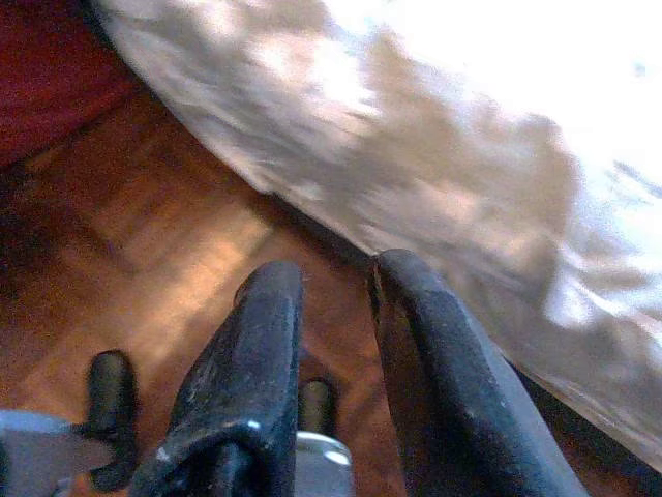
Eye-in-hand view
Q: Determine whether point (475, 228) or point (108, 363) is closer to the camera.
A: Point (475, 228)
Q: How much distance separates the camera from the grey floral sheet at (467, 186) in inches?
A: 11.2 inches
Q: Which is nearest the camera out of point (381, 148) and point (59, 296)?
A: Point (381, 148)
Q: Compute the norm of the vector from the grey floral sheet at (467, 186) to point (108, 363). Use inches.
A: 24.0 inches
